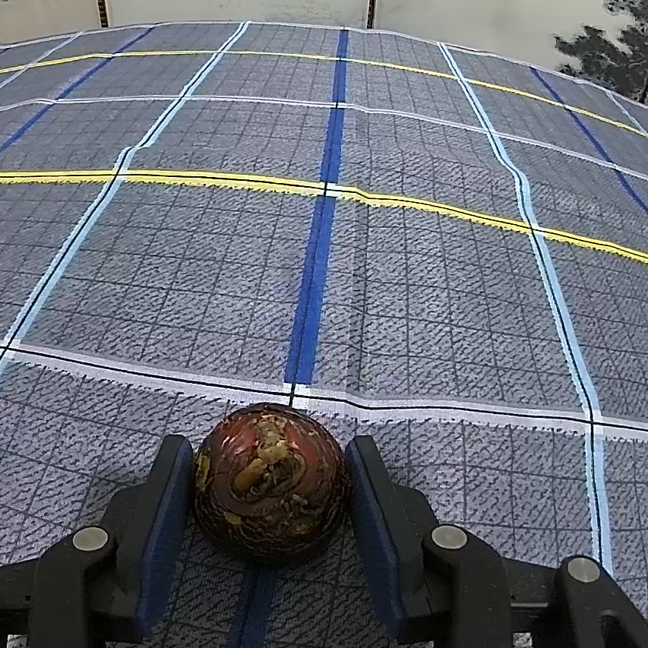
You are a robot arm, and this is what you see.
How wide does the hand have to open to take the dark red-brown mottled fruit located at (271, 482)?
Probably around 3.7 centimetres.
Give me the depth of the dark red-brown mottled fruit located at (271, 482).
The depth is 9.9 centimetres.
